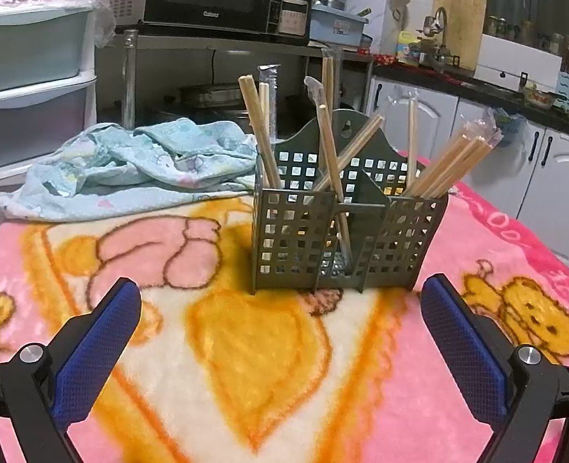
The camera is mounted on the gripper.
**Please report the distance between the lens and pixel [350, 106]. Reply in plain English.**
Close to 151.2 centimeters.

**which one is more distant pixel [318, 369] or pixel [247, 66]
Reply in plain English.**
Pixel [247, 66], it's more distant.

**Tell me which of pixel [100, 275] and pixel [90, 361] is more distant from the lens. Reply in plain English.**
pixel [100, 275]

